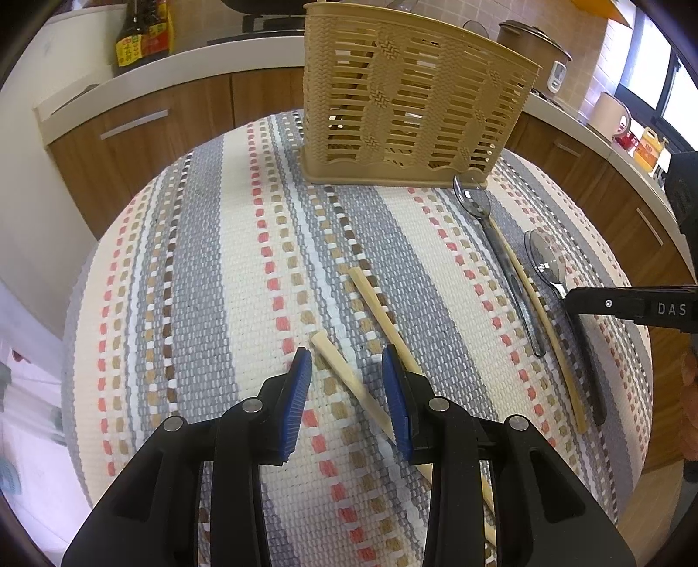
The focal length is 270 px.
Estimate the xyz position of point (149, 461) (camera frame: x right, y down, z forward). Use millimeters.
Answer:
(-55, 48, 47)

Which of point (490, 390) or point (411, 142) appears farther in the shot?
point (411, 142)

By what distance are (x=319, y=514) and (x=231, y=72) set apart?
47.4cm

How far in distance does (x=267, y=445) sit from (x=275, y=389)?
0.025 meters

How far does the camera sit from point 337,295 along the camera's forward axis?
0.153 m

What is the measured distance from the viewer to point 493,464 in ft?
0.204

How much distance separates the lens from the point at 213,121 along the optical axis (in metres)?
0.327

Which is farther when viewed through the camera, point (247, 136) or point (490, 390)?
point (247, 136)

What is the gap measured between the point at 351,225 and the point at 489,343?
121mm

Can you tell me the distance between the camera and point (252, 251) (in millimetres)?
164

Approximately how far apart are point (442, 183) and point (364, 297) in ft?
0.474

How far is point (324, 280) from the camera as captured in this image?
0.518ft

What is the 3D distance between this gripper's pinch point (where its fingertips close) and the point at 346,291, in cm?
4.2

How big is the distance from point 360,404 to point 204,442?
7.7cm

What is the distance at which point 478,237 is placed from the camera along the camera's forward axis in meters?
0.195

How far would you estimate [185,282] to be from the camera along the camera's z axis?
14.7 cm

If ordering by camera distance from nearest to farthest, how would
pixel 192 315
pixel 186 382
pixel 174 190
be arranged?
pixel 186 382, pixel 192 315, pixel 174 190

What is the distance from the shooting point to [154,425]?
0.099 metres

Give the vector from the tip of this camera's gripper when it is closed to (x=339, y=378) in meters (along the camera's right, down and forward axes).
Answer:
(-0.004, 0.010, -0.002)

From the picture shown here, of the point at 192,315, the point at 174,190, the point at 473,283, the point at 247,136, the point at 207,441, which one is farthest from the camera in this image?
the point at 247,136

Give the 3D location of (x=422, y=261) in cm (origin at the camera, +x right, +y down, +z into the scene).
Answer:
(5.0, -1.9, 17.4)

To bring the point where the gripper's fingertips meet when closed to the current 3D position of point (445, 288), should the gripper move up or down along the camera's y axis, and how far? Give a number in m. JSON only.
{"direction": "up", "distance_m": 0.035}

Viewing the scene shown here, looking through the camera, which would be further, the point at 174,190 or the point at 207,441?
the point at 174,190

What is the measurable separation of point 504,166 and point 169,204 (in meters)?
0.375

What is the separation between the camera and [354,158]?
7.60 inches

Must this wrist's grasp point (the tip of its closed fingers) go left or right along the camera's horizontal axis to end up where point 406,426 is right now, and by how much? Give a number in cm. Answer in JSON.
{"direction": "right", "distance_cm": 1.8}

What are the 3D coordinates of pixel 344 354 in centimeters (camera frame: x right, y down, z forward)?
(-0.2, 3.3, 13.5)
